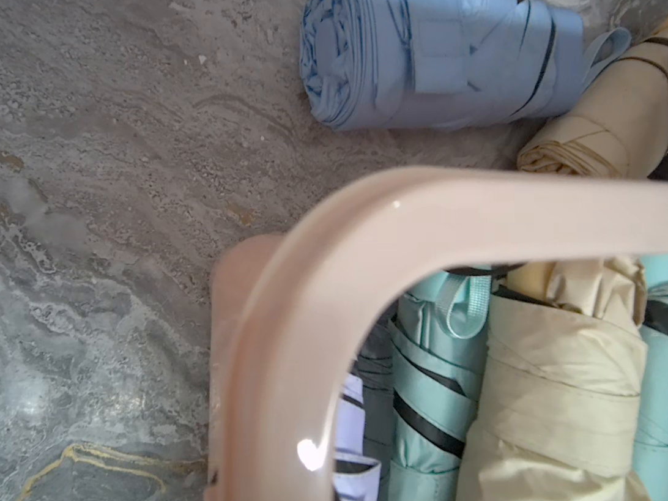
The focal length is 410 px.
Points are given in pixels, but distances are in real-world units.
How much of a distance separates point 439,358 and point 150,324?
131 mm

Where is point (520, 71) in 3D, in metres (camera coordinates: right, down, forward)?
(0.084, -0.078, 0.206)

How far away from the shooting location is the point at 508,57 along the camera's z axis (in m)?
0.199

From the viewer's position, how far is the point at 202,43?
172 millimetres

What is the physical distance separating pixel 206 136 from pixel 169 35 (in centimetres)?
4.2

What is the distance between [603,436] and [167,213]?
19.2 cm

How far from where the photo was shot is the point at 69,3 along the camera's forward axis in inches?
5.75

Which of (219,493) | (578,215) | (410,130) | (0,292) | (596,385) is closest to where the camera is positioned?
(219,493)

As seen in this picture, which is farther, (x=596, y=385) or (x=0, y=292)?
(x=596, y=385)

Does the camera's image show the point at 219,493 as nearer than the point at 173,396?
Yes

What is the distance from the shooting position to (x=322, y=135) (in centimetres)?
20.4

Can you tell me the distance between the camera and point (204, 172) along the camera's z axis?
7.04 inches

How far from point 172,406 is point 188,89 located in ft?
0.447

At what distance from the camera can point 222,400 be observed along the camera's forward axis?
6.3 cm

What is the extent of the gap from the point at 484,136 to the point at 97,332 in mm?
226

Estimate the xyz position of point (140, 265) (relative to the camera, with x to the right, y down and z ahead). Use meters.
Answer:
(-0.086, 0.006, 0.170)

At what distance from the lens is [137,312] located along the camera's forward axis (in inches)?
6.77

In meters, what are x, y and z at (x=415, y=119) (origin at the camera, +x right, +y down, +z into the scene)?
(0.033, -0.053, 0.185)

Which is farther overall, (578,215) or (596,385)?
(596,385)

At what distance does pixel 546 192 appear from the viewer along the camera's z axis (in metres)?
0.082

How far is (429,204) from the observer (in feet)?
0.231

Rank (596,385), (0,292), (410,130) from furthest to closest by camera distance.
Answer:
(410,130) → (596,385) → (0,292)

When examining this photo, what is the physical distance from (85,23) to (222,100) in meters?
0.060
